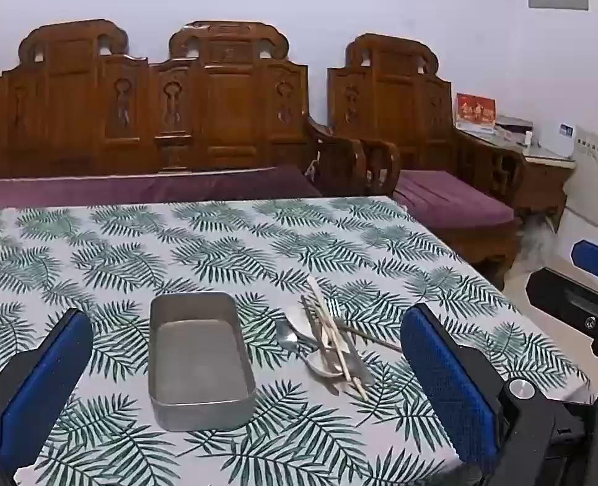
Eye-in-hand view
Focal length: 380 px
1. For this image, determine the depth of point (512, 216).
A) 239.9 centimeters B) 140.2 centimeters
B
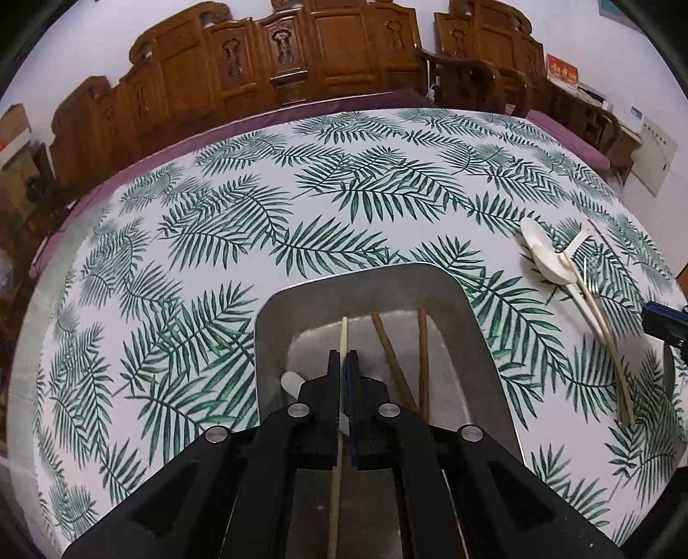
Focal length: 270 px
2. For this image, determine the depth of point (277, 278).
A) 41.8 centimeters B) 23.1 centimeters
B
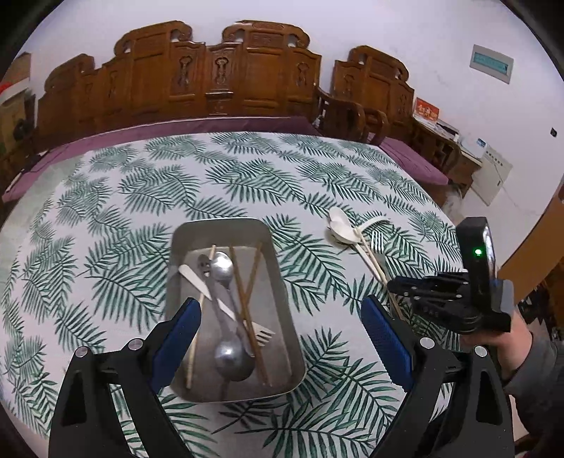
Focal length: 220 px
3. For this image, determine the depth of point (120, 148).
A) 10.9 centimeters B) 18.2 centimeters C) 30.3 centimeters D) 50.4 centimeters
D
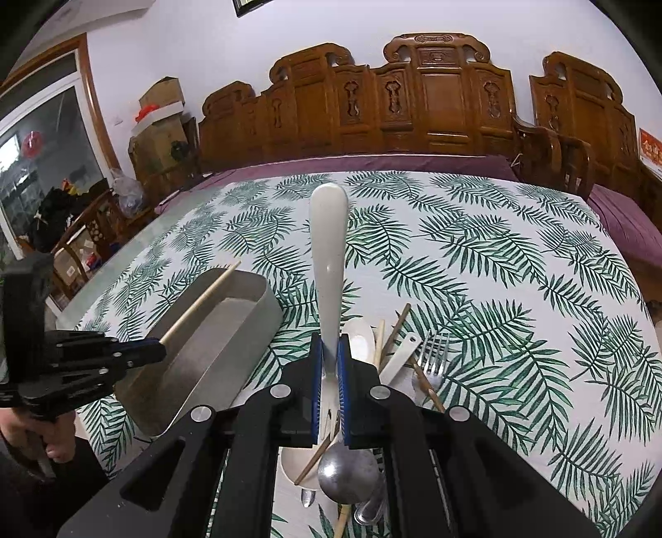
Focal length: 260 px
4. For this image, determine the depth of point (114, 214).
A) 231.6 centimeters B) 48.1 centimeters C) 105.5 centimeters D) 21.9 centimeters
C
